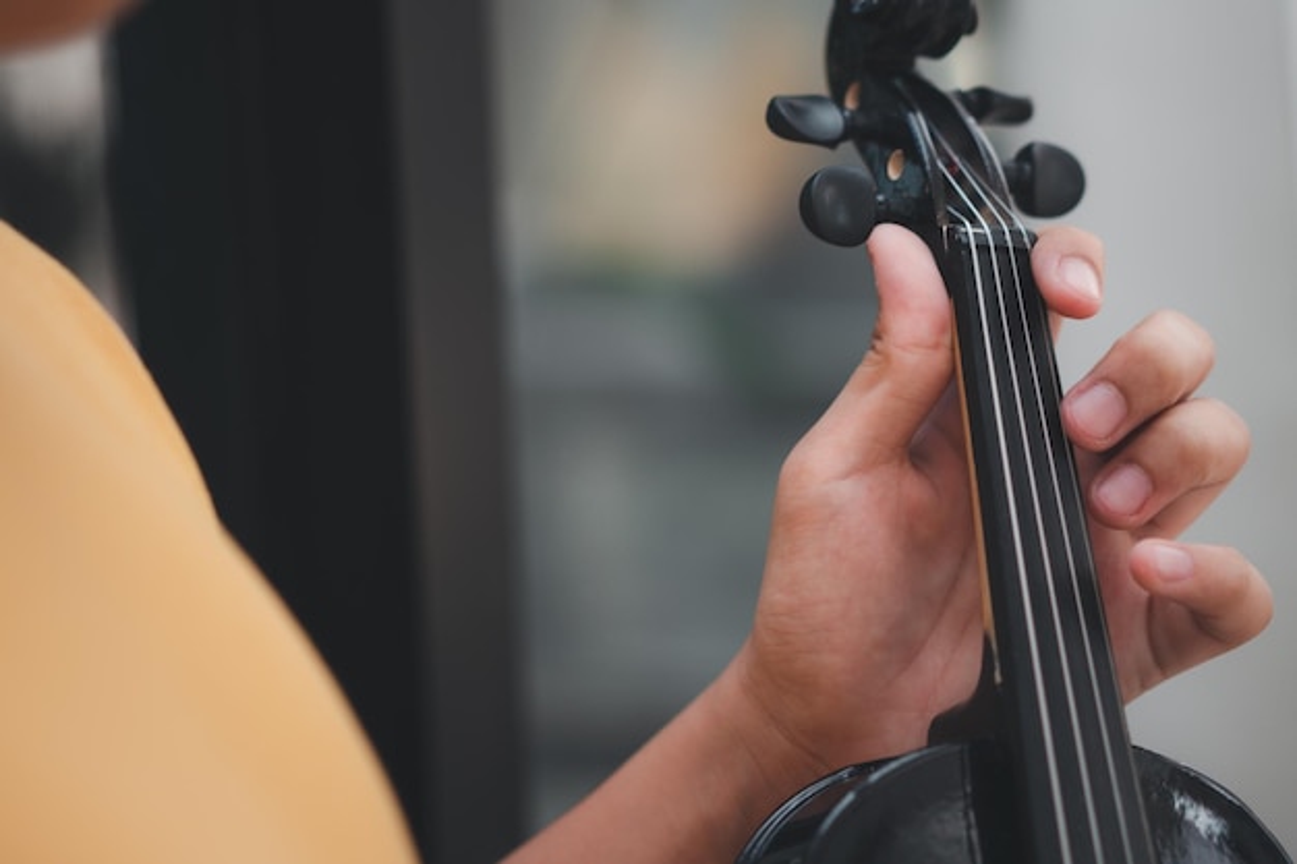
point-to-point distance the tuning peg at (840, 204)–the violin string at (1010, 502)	0.091 m
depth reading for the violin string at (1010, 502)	0.606 m
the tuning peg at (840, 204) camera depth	0.626 m
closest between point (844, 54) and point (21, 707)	point (21, 707)
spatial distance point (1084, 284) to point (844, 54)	0.115 m
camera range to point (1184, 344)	0.642 m
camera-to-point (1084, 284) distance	0.627 m
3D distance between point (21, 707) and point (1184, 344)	0.319 m
